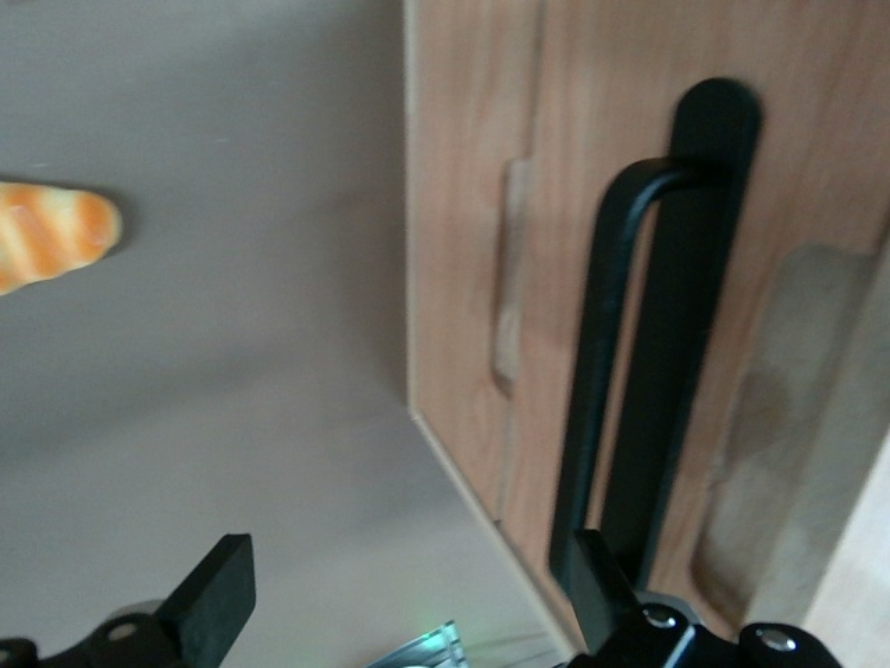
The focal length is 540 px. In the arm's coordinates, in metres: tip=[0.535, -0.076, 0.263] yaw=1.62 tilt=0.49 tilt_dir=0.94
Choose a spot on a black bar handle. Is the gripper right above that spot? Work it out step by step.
Black bar handle: at (595, 337)
Spot straight below the gripper: (287, 263)
Gap right in the picture ≈ 0.060 m
Gap up in the picture ≈ 0.048 m (measured parallel to the ground, though from here the point appears below the landing spot)
Picture right, in the arm's axes = (cos(yaw), sin(yaw)) = (cos(1.62), sin(1.62)) = (-0.049, 0.999)
Picture up, in the arm's axes = (-sin(yaw), cos(yaw)) = (-0.999, -0.049)
Move = gap right × picture right + gap up × picture up = 0.060 × (-0.049, 0.999) + 0.048 × (-0.999, -0.049) = (-0.051, 0.058) m
Target = tip + move = (0.535, -0.076) + (-0.051, 0.058) = (0.484, -0.018) m
Distance to move = √((-0.051)² + 0.058²) = 0.077 m
Lined up (within 0.02 m)? 0.077 ≥ 0.02, so no
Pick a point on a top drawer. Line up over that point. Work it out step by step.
Top drawer: at (654, 277)
Spot straight below the gripper: (287, 263)
Gap right in the picture ≈ 0.089 m
Gap up in the picture ≈ 0.060 m (measured parallel to the ground, though from here the point appears below the landing spot)
Picture right, in the arm's axes = (cos(yaw), sin(yaw)) = (cos(1.62), sin(1.62)) = (-0.049, 0.999)
Picture up, in the arm's axes = (-sin(yaw), cos(yaw)) = (-0.999, -0.049)
Move = gap right × picture right + gap up × picture up = 0.089 × (-0.049, 0.999) + 0.060 × (-0.999, -0.049) = (-0.064, 0.086) m
Target = tip + move = (0.535, -0.076) + (-0.064, 0.086) = (0.471, 0.010) m
Distance to move = √((-0.064)² + 0.086²) = 0.107 m
Already lined up (within 0.02 m)? 0.107 ≥ 0.02, so no
